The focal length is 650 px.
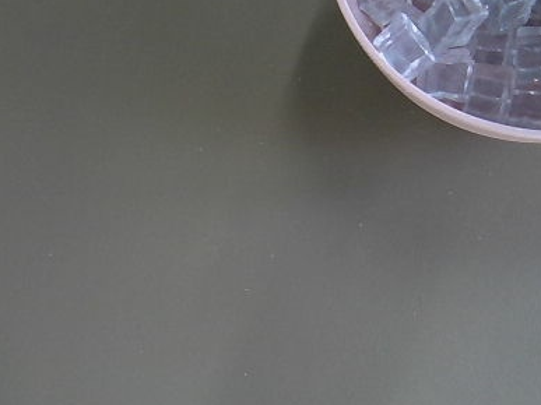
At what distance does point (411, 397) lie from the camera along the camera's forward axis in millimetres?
348

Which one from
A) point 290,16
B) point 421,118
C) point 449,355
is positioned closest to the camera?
point 449,355

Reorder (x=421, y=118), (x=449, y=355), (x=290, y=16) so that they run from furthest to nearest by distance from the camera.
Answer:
1. (x=290, y=16)
2. (x=421, y=118)
3. (x=449, y=355)

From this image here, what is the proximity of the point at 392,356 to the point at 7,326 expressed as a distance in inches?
9.20

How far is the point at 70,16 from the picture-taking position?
16.58 inches

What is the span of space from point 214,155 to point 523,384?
0.216 metres

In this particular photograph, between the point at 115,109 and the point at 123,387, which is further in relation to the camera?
the point at 115,109

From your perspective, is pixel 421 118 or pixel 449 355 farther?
pixel 421 118

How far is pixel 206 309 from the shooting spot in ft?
1.234

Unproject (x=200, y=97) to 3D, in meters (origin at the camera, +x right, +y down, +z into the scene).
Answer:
(-0.042, -0.064, 0.397)

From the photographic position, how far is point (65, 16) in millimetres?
422

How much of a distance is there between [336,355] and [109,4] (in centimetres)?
25.9

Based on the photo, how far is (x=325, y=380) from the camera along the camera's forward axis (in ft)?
1.173

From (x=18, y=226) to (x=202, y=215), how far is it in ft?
0.388

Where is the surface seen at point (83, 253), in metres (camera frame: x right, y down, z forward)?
(-0.114, 0.031, 0.395)

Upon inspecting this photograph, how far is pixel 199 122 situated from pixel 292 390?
6.62 inches

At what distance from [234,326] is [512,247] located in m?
0.162

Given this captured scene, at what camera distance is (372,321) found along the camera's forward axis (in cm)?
35.8

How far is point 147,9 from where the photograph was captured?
412 mm

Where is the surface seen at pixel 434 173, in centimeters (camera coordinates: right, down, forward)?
(9.2, -1.6, 36.5)

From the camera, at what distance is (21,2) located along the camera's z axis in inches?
16.89

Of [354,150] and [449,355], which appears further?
[354,150]

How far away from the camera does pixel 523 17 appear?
310 mm
